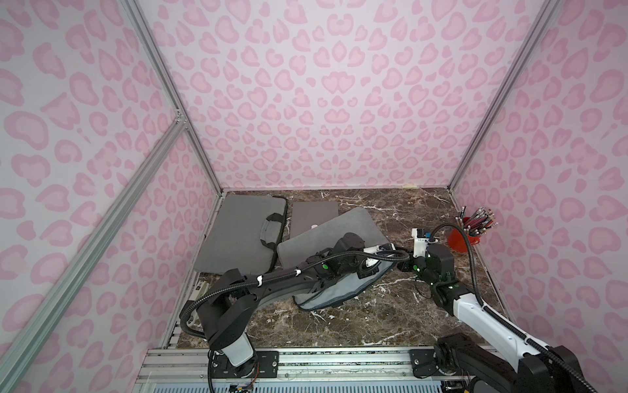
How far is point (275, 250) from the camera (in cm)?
98.6
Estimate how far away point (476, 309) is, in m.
0.55
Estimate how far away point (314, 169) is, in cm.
119.2
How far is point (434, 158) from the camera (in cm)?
114.7
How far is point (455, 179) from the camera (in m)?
1.21
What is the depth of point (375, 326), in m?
0.82
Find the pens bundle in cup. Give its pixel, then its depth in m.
(475, 224), 0.922 m
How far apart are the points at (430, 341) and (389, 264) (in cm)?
27.4
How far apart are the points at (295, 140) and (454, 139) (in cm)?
69.4
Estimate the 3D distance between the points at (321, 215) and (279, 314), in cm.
46.2
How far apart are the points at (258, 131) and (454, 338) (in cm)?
100.1
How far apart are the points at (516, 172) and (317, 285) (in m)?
0.82
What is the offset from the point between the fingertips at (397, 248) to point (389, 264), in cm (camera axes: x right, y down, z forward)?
-3.8, 5.0, -2.4
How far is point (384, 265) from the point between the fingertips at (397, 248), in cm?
7.8
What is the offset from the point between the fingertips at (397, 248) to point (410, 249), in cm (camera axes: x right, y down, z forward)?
1.8, -0.8, -7.8
